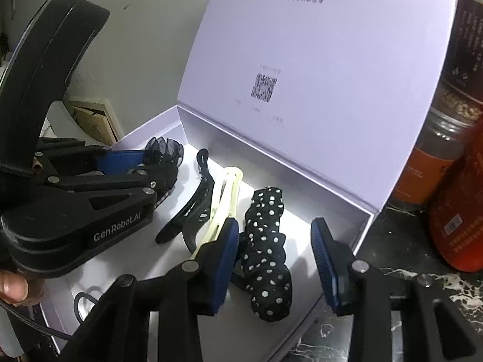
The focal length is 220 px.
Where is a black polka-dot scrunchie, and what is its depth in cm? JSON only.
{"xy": [266, 275], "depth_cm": 11.3}
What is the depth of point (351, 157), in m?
0.14
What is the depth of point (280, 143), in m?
0.17
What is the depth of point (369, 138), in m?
0.13
